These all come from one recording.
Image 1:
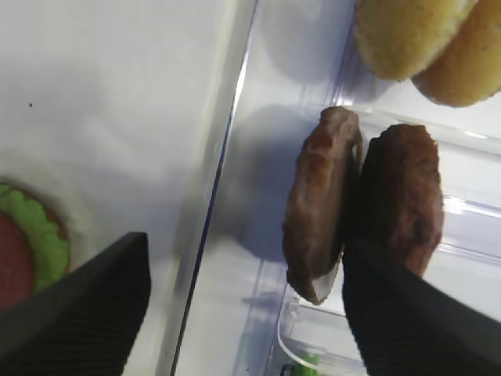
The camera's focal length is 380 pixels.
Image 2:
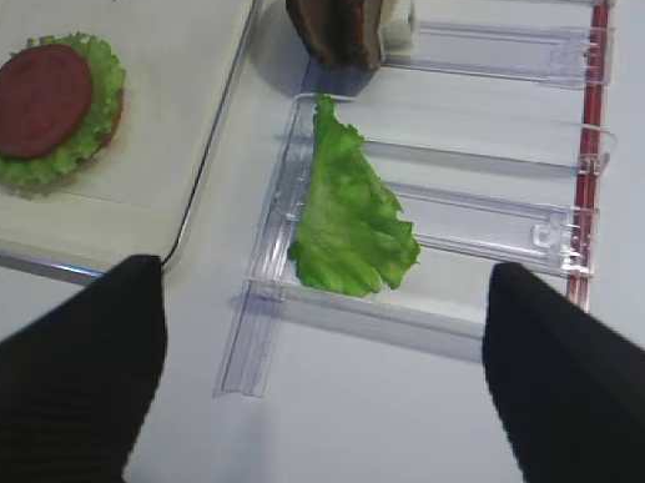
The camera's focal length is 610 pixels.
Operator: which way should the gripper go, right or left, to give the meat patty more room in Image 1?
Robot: left
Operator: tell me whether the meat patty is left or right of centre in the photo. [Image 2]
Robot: left
